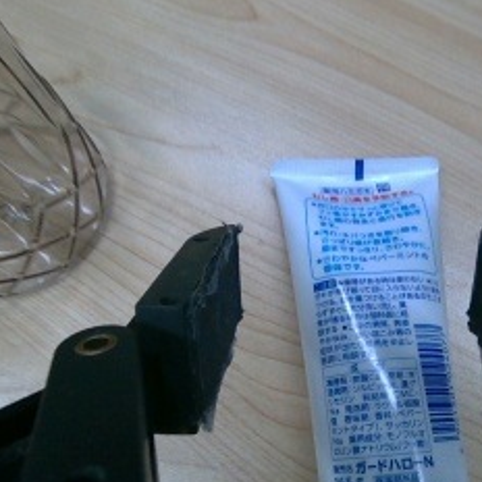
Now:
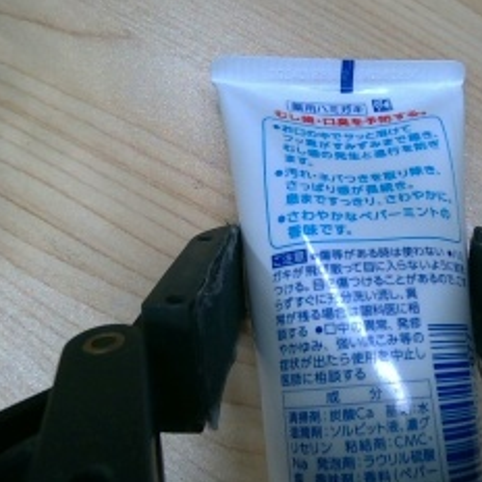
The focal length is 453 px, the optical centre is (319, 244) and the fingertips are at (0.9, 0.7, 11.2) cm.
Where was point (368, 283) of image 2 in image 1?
[375, 299]
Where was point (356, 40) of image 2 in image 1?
[365, 145]
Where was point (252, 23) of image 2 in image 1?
[296, 137]
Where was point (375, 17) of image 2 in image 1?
[377, 130]
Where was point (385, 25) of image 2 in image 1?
[385, 135]
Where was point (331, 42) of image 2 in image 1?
[348, 147]
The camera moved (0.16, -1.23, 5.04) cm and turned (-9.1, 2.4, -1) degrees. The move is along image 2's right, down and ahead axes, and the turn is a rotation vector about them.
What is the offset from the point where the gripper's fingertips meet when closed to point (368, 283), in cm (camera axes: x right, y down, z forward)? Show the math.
Match in image 1: (375, 299)
Lens distortion: small
Corrected for the turn = (375, 299) rotated by (9.1, -2.4, 1) degrees = (355, 227)
Disparity in y = 227 - 283 = -56 px
Pixels from centre = 227 - 244 = -17 px
Depth = (focal length * move down - pixels from centre * move ahead) / disparity = (453 * (-1.23) - (-17) * 5.04) / (-56) = (-557.19 - (-85.68)) / (-56) = -471.51 / (-56) = 8.4 cm
Right of the camera = (x - centre x) * depth / focal length = (368 - 319) * 8.4 / 453 = 0.9 cm
Down from the camera = (y - centre y) * depth / focal length = (283 - 244) * 8.4 / 453 = 0.7 cm
Offset = (right, down, depth) - fingertips = (0.9, 0.7, 8.4) - (0.9, 0.7, 11.2) = (0.0, 0.0, -2.8) cm
Between the fingers? maybe
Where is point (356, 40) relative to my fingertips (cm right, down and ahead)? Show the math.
Match in image 1: (365, 145)
Lens distortion: small
Corrected for the turn = (365, 145) rotated by (9.1, -2.4, 1) degrees = (350, 67)
Disparity in y = 67 - 40 = 27 px
Pixels from centre = 67 - 244 = -177 px
Depth = (focal length * move down - pixels from centre * move ahead) / disparity = (453 * (-1.23) - (-177) * 5.04) / 27 = (-557.19 - (-892.08)) / 27 = 334.89 / 27 = 12.4 cm
Right of the camera = (x - centre x) * depth / focal length = (356 - 319) * 12.4 / 453 = 1.0 cm
Down from the camera = (y - centre y) * depth / focal length = (40 - 244) * 12.4 / 453 = -5.6 cm
Offset = (right, down, depth) - fingertips = (1.0, -5.6, 12.4) - (0.9, 0.7, 11.2) = (0.1, -6.3, 1.2) cm
Between the fingers? no
